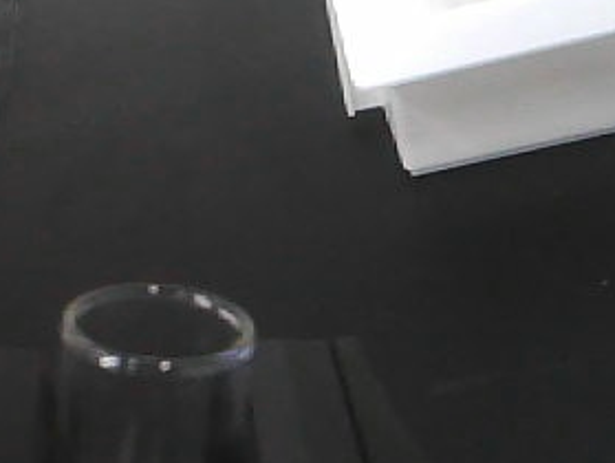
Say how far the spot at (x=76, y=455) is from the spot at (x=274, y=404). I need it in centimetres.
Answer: 1.9 cm
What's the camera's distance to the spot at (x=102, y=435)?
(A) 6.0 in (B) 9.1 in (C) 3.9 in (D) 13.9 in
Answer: C
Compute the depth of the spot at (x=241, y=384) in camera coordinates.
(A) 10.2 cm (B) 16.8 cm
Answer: A
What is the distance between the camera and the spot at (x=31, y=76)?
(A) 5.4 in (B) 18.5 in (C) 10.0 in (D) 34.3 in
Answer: B
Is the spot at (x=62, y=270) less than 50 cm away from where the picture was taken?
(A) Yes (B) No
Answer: A
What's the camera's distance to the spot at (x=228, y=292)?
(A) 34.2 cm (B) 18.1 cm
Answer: A
